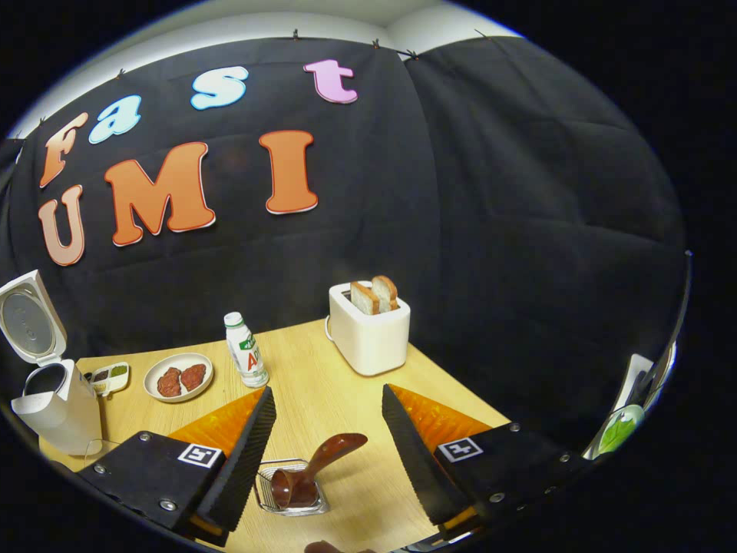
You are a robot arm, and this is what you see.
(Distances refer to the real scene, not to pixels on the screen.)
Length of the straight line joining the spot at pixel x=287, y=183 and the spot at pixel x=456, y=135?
Roughly 61.9 centimeters.
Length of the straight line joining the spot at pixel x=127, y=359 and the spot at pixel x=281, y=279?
Roughly 62.8 centimeters.
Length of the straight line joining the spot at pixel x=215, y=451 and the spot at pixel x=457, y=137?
Roughly 98.0 centimeters.
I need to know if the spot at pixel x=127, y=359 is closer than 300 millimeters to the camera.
no
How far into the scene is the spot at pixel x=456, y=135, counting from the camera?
Around 70.3 centimeters.
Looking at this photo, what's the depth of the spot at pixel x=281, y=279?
I'd estimate 72.6 centimeters.
